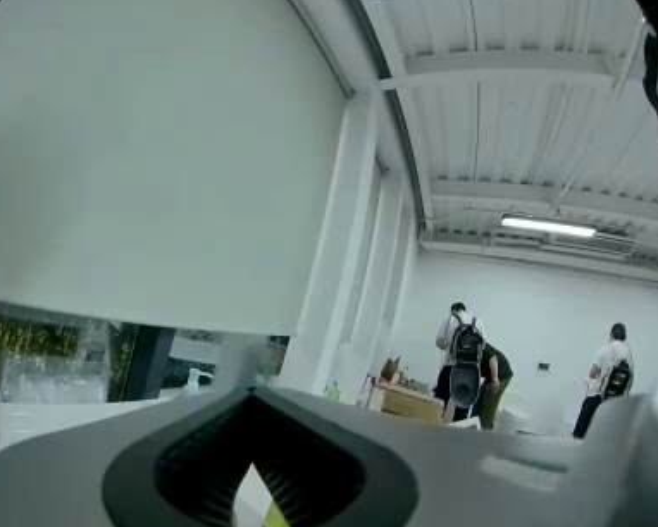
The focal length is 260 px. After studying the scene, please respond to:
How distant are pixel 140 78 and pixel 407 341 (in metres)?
4.209

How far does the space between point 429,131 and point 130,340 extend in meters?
2.744

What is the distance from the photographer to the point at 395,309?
9.808 feet

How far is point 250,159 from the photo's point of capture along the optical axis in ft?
2.801

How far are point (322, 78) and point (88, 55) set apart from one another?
122.3cm

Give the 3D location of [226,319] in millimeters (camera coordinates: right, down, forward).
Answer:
(-347, 199, 845)

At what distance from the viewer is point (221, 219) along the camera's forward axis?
2.506ft

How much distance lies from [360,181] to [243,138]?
81.5 cm

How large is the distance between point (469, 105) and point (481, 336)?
220.3 centimetres

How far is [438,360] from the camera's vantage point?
381.6 centimetres

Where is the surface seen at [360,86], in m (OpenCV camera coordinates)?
(0.271, -1.160, 1.602)

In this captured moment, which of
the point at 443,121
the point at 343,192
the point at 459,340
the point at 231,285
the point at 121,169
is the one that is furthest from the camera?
the point at 459,340

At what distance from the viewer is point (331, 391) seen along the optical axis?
1752 millimetres

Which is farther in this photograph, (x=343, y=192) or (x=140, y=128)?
(x=343, y=192)

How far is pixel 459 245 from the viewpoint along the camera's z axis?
3976 millimetres

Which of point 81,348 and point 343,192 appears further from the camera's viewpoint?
point 343,192

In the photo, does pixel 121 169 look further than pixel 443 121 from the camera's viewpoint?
No

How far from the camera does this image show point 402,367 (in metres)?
3.011

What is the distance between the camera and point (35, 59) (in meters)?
0.214

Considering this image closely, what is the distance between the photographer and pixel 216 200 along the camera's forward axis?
73.3cm

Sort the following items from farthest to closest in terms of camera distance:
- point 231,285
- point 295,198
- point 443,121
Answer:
point 443,121 > point 295,198 > point 231,285

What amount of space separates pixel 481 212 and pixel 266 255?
352.2 cm

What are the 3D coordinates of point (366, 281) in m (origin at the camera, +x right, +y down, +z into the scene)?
(0.324, 0.156, 2.343)
